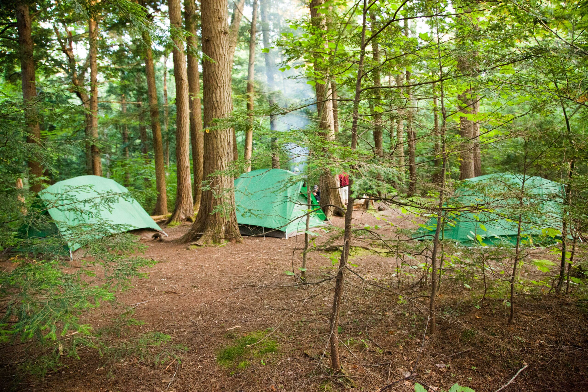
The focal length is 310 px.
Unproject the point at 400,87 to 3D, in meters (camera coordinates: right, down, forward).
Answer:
(0.71, -0.72, 2.09)

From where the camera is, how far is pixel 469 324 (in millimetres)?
2959

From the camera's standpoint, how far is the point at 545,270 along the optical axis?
2883mm

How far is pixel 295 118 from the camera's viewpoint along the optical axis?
12.3 meters

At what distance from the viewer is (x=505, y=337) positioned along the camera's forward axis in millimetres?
2746

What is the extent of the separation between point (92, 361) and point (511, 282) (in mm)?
3855

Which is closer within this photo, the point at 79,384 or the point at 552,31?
the point at 552,31

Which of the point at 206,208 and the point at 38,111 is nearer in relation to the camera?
the point at 38,111

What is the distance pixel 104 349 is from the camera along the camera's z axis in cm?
267

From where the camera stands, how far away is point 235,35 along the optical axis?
12750 mm

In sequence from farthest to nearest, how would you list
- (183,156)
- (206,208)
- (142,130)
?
(142,130), (183,156), (206,208)

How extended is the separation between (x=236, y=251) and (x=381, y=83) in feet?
12.9

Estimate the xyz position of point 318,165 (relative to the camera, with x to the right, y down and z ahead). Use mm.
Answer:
(142, -178, 1843)

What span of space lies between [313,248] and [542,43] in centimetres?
236

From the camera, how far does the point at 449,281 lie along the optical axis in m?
3.53

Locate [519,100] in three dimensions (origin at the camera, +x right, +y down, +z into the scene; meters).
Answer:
(2.15, -0.91, 3.00)

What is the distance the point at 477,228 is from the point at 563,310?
2.57 metres

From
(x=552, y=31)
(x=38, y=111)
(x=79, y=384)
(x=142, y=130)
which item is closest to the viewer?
(x=552, y=31)

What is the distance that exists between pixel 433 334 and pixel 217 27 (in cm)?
604

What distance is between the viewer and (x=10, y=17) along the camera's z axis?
21.3 ft

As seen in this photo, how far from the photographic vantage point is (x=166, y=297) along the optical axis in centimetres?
418

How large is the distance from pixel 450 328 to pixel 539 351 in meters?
0.67

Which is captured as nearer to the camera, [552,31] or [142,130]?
[552,31]
